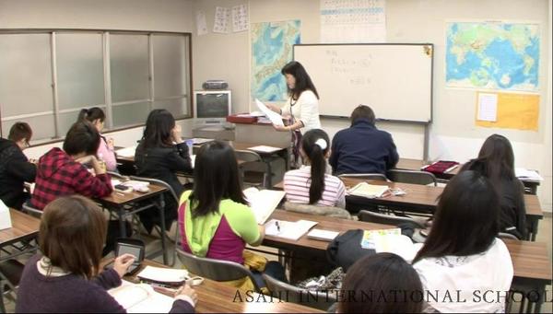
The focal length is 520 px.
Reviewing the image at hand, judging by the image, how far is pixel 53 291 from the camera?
1615 millimetres

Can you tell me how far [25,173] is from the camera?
3.73 metres

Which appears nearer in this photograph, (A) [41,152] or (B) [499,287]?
(B) [499,287]

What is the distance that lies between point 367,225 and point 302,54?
13.7 feet

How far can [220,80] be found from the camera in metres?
7.50

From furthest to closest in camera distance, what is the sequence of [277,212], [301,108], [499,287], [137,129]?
1. [137,129]
2. [301,108]
3. [277,212]
4. [499,287]

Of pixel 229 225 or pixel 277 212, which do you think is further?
pixel 277 212

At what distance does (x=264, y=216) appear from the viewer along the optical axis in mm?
2830

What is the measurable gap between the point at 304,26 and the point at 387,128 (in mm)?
1687

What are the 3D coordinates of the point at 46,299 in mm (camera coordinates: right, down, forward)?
(-707, 439, 1610)

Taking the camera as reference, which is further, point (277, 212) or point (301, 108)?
point (301, 108)

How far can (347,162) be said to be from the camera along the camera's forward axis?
4.21 meters

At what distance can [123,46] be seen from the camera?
669 cm

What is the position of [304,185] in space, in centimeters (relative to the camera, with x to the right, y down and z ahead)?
(17, 17, 315)

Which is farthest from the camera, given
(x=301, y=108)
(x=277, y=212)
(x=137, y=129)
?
(x=137, y=129)

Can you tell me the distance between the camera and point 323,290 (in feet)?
7.25

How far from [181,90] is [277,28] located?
183 cm

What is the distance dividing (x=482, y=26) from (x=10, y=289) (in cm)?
494

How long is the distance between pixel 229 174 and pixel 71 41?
4.38 meters

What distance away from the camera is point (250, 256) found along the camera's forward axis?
8.80 feet

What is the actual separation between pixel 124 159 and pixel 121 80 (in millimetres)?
2049

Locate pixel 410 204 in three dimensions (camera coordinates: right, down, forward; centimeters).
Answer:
(88, 31, 342)

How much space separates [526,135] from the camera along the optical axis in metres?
5.46
